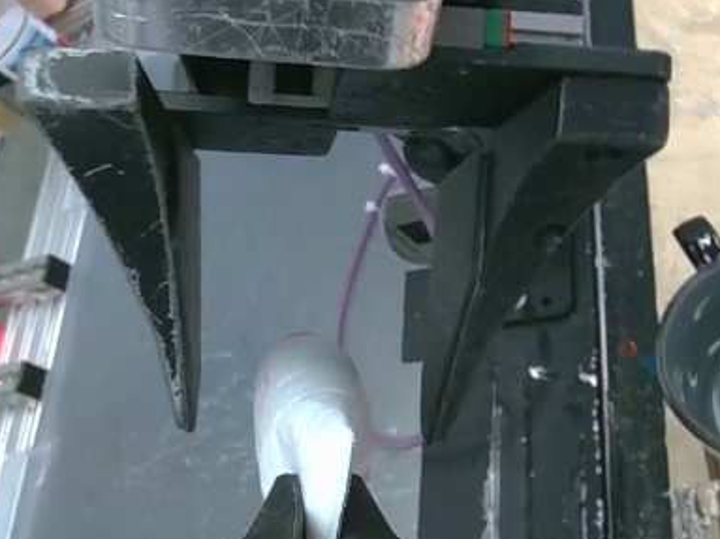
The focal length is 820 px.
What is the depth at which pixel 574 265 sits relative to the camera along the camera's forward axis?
0.506 metres

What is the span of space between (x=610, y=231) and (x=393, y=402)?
175 millimetres

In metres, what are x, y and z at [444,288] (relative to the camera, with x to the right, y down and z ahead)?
(0.022, 0.005, 0.216)

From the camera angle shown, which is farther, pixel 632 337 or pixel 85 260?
pixel 85 260

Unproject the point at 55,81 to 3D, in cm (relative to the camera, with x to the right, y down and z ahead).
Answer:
(-5.2, -3.2, 13.9)

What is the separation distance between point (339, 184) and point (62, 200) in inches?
14.44

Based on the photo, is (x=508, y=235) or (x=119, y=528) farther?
(x=119, y=528)

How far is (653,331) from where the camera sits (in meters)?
0.472

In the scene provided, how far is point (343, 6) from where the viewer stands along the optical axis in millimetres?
98

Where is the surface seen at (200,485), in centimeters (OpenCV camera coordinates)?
(-11.8, 15.9, 59.6)

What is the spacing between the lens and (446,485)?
0.491 m

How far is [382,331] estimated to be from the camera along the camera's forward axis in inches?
22.14

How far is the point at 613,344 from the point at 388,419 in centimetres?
15.0

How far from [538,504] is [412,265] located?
0.604ft

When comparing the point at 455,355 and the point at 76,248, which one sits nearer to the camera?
the point at 455,355

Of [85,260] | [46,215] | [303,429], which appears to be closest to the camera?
[303,429]

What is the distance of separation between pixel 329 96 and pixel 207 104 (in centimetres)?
3.0

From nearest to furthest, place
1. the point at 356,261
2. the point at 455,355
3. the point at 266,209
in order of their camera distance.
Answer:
1. the point at 455,355
2. the point at 356,261
3. the point at 266,209

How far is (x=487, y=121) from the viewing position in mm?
182

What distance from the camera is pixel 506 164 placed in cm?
17.6

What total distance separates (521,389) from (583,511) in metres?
0.079

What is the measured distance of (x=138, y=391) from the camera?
0.674 metres

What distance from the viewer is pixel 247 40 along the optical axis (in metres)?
0.103
